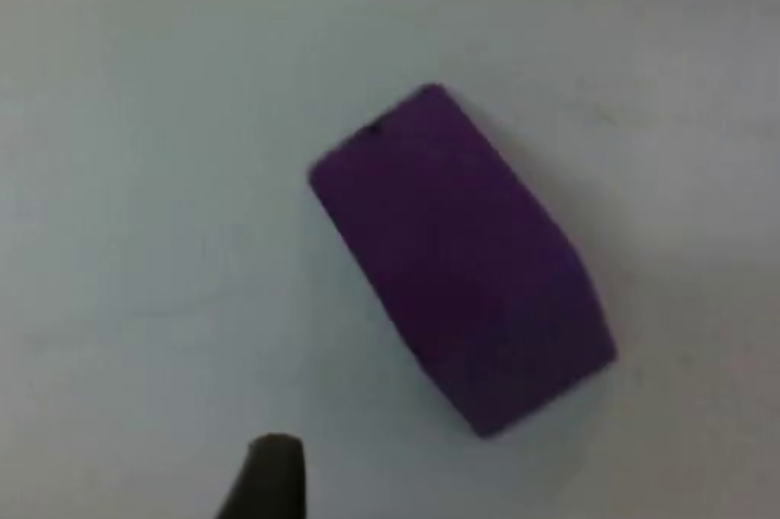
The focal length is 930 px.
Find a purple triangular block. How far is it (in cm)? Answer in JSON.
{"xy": [462, 261], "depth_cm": 14.5}
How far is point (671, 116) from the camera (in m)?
0.164
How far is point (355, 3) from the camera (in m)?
0.159
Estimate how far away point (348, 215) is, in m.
0.158
